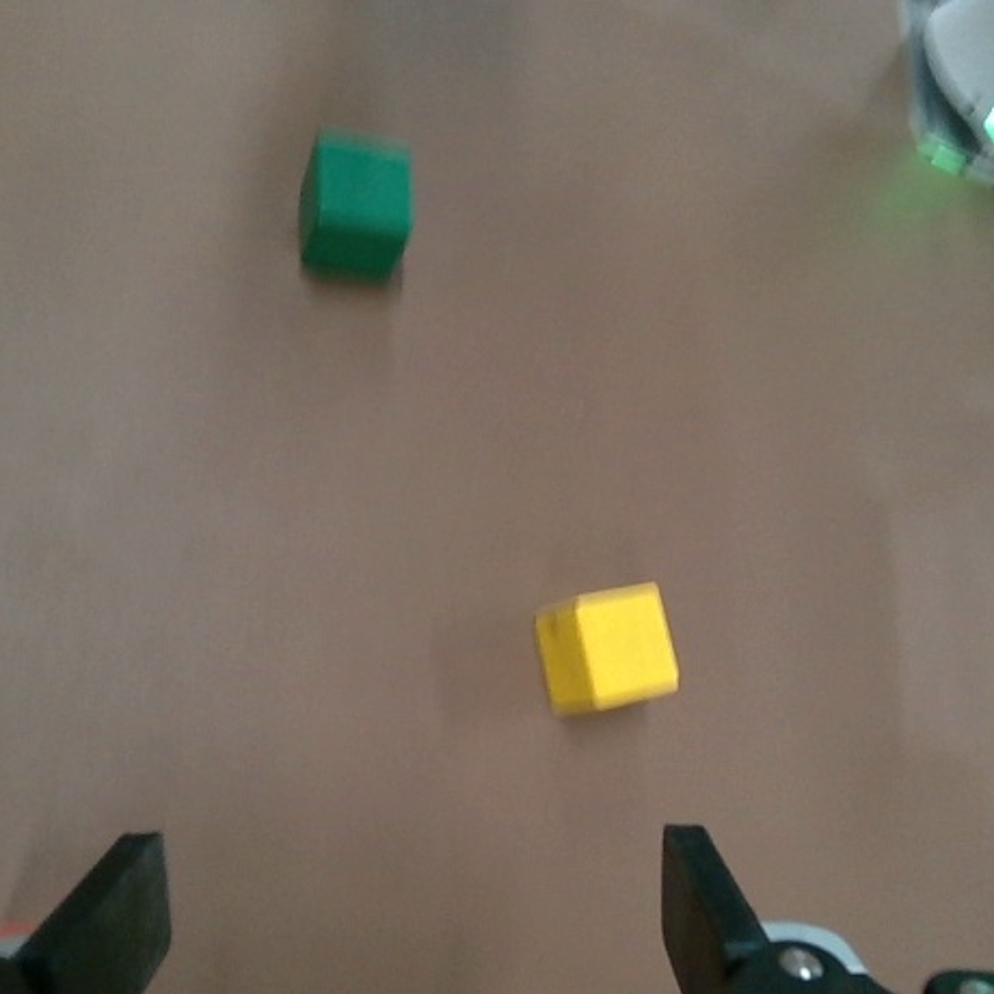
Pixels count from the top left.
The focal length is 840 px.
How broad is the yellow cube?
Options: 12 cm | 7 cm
7 cm
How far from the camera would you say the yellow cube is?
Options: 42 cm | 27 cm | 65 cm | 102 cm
42 cm
